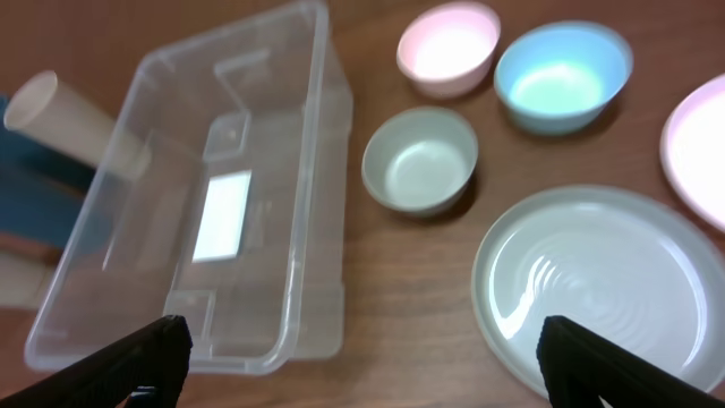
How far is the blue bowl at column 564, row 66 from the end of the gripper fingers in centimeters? Estimated at 43.8 cm.
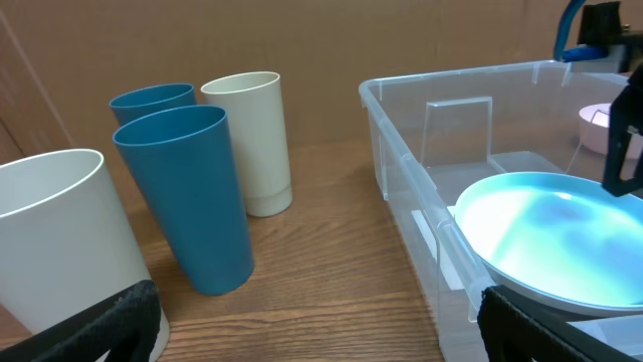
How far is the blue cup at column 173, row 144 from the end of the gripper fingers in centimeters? Estimated at 18.2 cm.
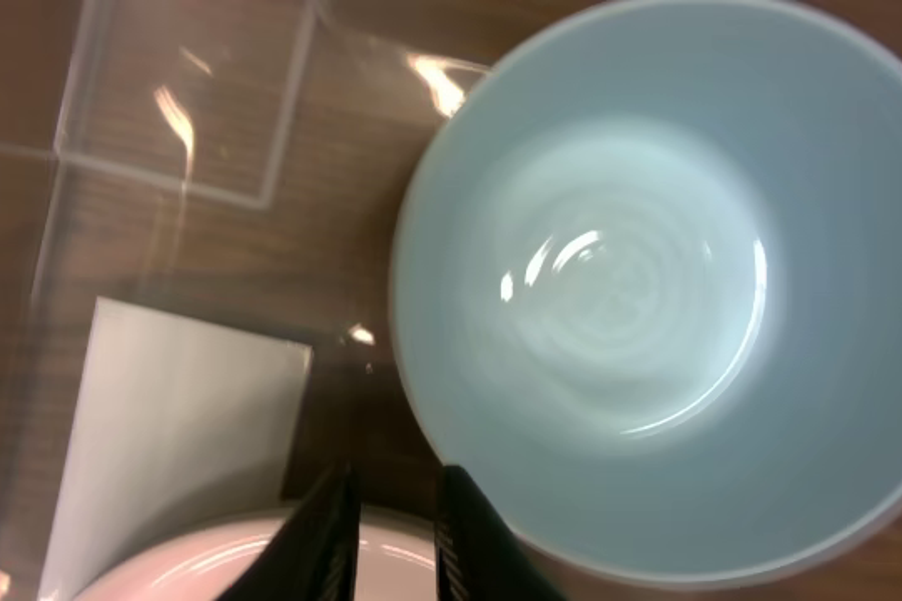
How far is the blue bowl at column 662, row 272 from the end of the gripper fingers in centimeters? Estimated at 10.4 cm.
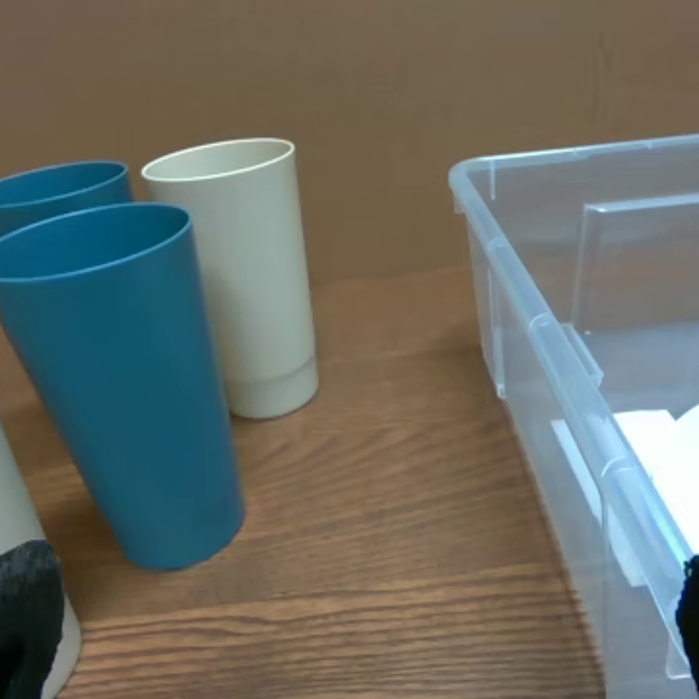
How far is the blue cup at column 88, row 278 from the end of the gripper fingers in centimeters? Estimated at 18.2 cm.
